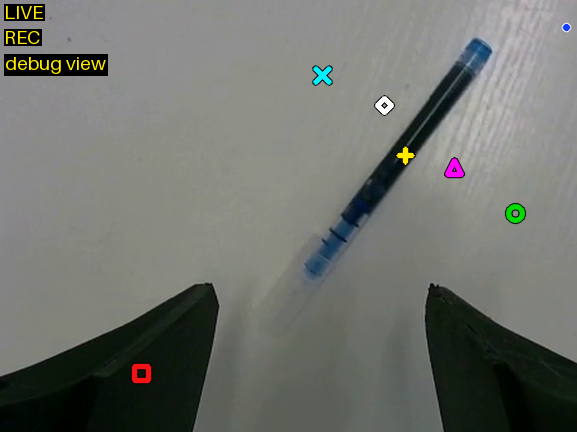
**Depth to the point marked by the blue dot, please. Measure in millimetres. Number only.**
178

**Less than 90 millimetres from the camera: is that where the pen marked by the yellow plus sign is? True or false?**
false

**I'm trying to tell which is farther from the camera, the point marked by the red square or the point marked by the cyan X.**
point marked by the cyan X

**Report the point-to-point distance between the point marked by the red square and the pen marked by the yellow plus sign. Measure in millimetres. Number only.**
133

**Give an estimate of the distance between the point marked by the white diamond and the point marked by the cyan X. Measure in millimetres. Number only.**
28

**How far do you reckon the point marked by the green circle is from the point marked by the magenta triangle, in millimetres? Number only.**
29

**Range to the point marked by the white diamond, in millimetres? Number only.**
196

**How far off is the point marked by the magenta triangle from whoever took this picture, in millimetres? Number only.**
190

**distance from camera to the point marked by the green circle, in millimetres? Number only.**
184

